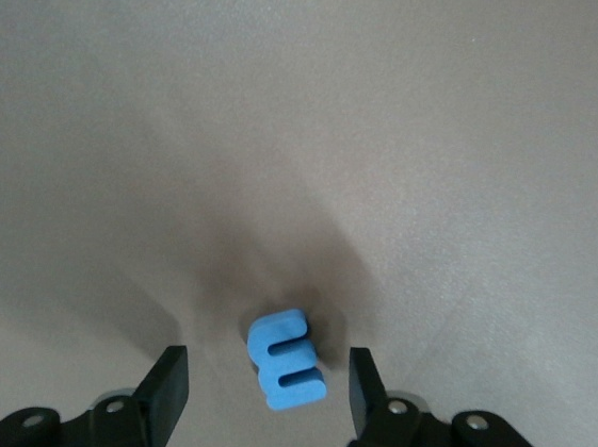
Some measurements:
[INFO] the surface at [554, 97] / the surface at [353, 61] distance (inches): 3
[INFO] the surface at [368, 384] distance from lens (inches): 5
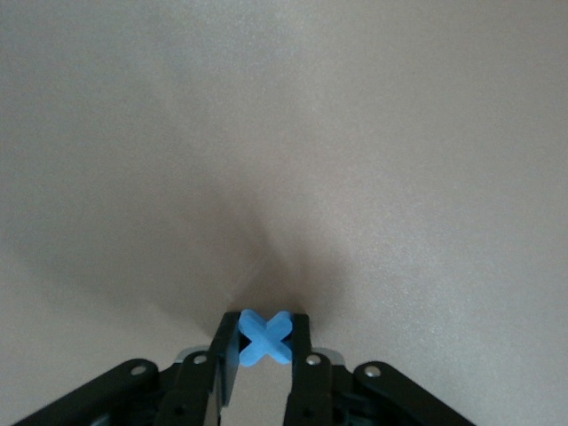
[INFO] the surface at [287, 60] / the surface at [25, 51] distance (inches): 4
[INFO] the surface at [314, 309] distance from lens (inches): 6
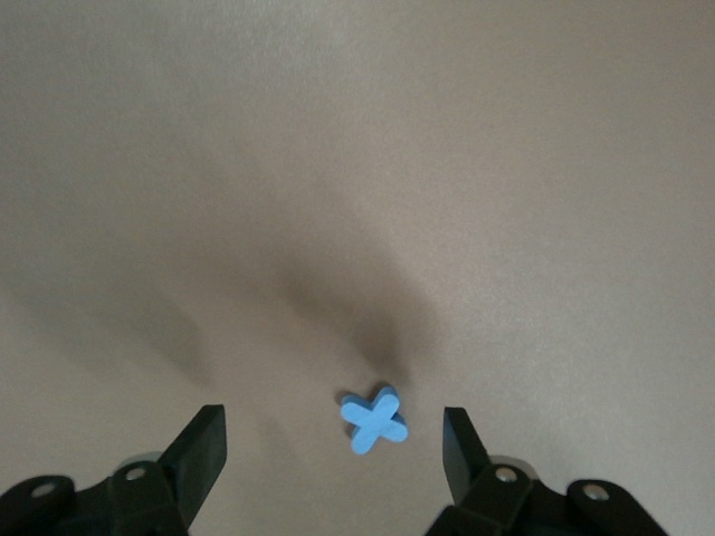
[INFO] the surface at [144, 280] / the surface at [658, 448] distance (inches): 9
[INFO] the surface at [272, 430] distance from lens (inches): 7
